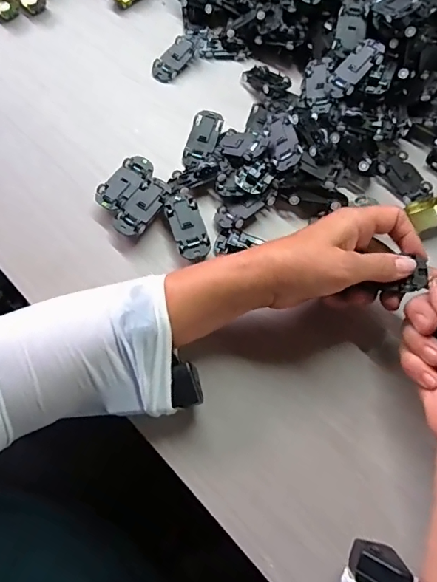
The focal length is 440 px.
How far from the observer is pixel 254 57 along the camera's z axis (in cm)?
47.7

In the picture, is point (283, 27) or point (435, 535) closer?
point (435, 535)

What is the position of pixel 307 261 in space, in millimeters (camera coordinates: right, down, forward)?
(61, -22, 311)

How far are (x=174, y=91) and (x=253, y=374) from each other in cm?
31.3

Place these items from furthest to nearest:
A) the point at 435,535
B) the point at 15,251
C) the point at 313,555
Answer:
the point at 15,251
the point at 313,555
the point at 435,535

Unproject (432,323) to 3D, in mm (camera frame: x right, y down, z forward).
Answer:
(146, 21, 319)

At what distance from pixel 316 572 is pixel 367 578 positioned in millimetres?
48

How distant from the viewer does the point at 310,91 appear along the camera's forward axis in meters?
0.44

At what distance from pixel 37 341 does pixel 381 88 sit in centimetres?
38.4

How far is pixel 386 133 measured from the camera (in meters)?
0.42

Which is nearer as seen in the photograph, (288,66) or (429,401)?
(429,401)

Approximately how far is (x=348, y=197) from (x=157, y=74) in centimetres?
25.1

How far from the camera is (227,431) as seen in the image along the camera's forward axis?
0.36 m

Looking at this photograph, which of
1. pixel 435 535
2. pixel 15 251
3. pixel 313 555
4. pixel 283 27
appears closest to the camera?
pixel 435 535

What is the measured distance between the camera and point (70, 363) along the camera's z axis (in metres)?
0.31

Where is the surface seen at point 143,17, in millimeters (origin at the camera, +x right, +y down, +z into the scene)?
(-94, -341, 499)

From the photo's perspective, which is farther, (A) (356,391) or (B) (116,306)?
(A) (356,391)

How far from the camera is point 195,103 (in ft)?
1.52

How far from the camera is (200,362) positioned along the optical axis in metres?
0.37

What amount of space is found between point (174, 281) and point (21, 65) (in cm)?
34.6

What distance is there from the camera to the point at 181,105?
0.46 metres

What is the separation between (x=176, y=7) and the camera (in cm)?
50.2

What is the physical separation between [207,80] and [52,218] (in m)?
0.23
